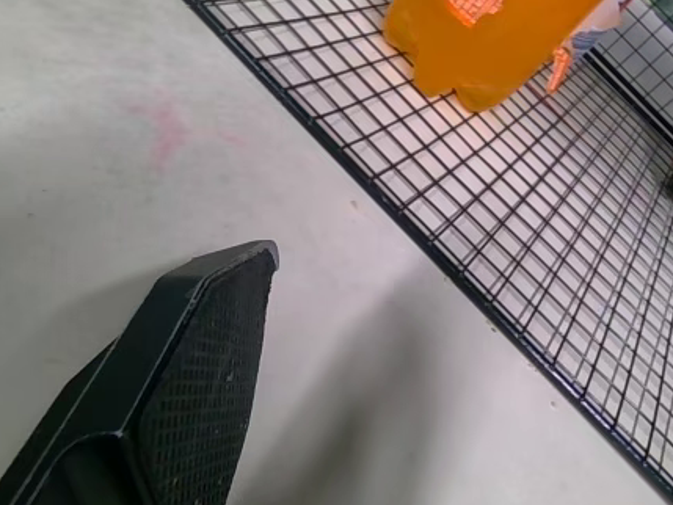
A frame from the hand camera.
The difference in camera distance, the point at (193,74) minus the point at (54,264), is 4.9 cm.
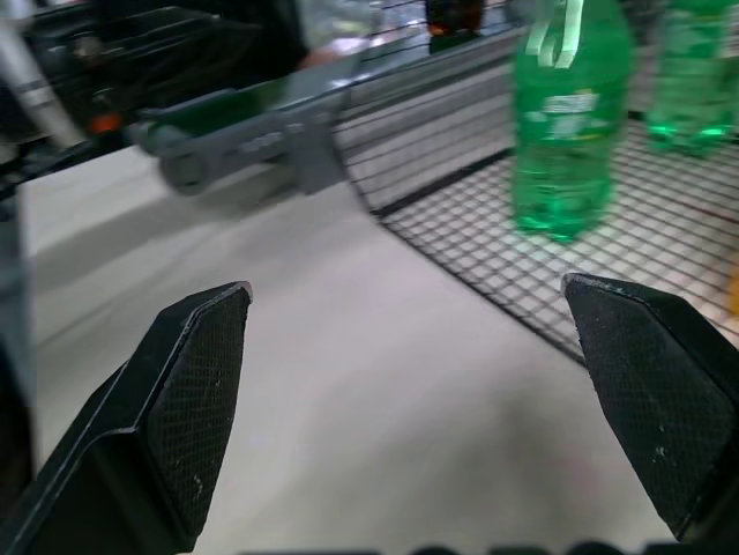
The difference in camera distance, the point at (412,483) minus the point at (602,360), is 8.8 cm.
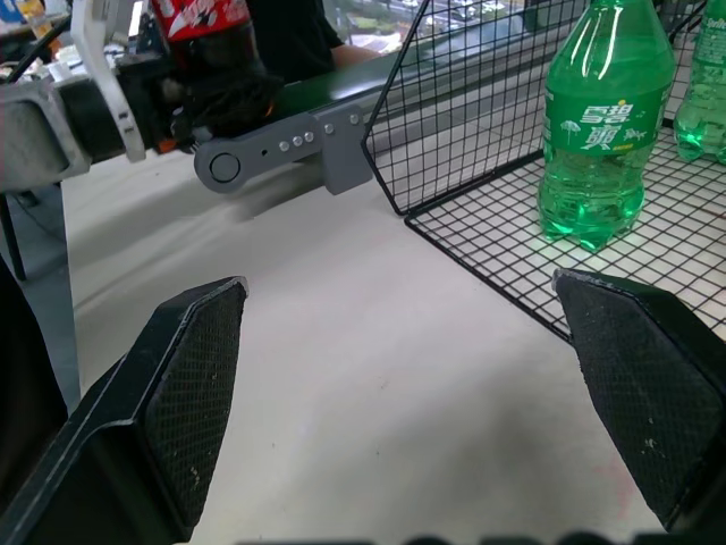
The difference in camera distance, the point at (676,175) minus the point at (399,442), is 12.8 cm.
